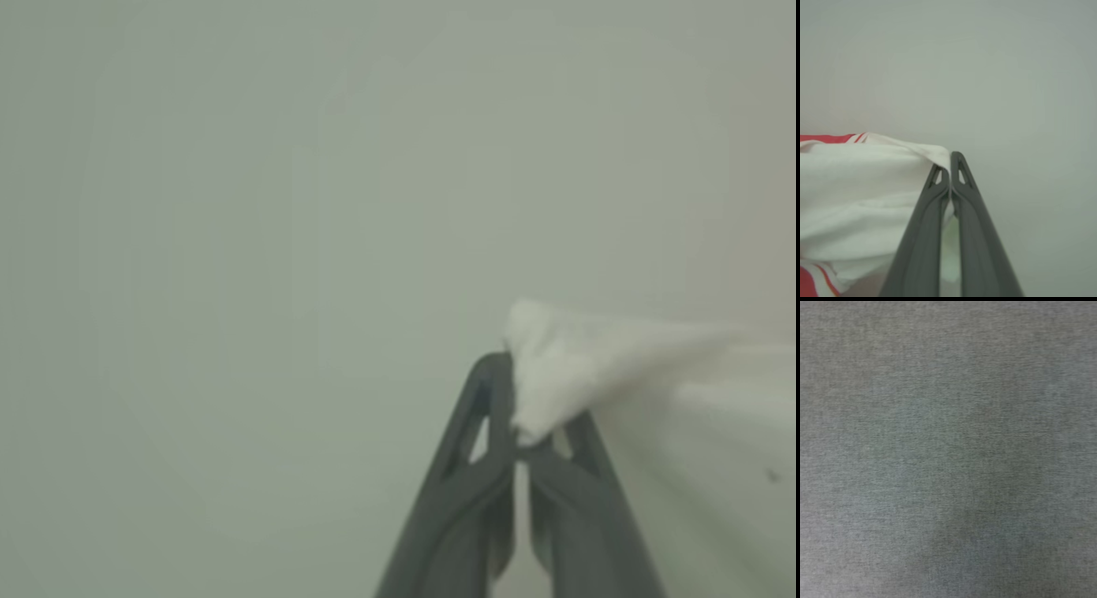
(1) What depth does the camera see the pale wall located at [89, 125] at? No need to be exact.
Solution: Roughly 24 cm
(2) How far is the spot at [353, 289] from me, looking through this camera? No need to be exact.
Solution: Roughly 23 cm
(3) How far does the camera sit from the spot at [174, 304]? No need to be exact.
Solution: Roughly 24 cm
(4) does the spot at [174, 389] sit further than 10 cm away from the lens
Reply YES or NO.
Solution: YES
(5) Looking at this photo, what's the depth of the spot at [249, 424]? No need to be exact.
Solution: Roughly 24 cm
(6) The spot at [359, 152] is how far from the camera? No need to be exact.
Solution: Roughly 23 cm
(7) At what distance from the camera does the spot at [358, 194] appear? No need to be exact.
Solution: Roughly 23 cm
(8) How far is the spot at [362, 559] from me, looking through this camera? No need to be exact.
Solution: Roughly 23 cm
